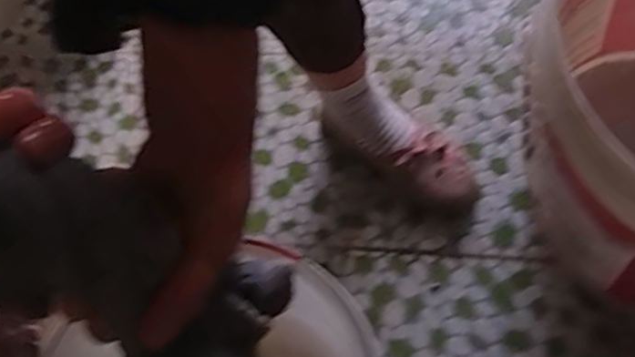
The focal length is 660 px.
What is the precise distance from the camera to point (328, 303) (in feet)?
1.846

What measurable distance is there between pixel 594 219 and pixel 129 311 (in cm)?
48.9

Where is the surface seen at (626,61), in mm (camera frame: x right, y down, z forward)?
(412, -155, 902)

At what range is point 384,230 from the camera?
81.5 centimetres

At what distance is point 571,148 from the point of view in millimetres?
602

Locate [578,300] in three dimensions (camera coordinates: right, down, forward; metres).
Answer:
(0.291, 0.136, 0.739)

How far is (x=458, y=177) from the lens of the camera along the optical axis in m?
0.807

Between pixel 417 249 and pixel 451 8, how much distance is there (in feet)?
1.276

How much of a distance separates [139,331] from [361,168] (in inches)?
22.91

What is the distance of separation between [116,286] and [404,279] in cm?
52.4

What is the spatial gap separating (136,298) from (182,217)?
0.044 metres

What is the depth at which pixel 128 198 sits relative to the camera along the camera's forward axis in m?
0.307

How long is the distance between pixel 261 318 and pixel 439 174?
50.6 centimetres

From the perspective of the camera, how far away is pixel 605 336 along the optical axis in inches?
28.10

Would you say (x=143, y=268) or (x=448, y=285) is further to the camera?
(x=448, y=285)

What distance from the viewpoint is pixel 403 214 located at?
2.696 ft

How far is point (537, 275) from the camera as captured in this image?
2.497 feet

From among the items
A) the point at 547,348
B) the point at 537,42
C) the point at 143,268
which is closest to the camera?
the point at 143,268

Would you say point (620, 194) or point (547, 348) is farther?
point (547, 348)

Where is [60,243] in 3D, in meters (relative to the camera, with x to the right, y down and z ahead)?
(-0.114, 0.029, 0.290)

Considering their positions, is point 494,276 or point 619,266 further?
point 494,276

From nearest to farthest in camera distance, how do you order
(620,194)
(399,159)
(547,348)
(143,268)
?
(143,268)
(620,194)
(547,348)
(399,159)

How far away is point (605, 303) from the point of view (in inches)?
28.80
